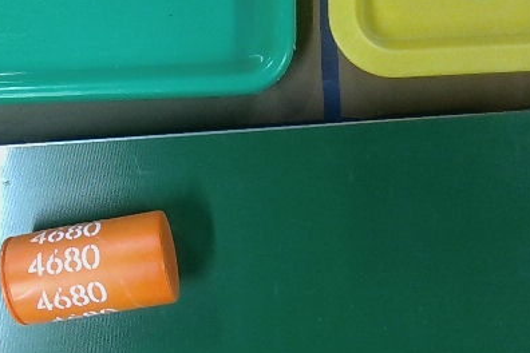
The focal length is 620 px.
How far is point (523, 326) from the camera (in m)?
0.32
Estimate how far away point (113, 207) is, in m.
0.33
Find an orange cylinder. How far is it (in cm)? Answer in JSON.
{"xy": [86, 269], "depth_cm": 29.2}
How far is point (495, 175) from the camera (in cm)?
30.4
